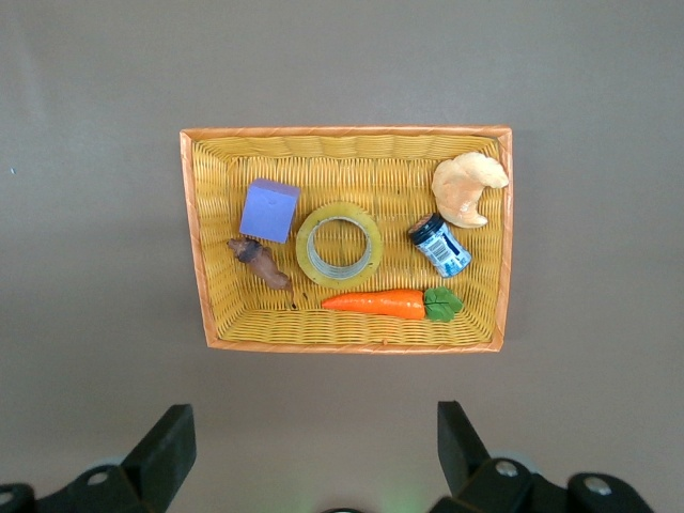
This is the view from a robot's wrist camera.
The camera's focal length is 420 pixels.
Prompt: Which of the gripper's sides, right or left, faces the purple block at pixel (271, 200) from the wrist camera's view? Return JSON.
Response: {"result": "left"}

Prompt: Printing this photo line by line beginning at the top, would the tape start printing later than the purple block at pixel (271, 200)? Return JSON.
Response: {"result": "yes"}

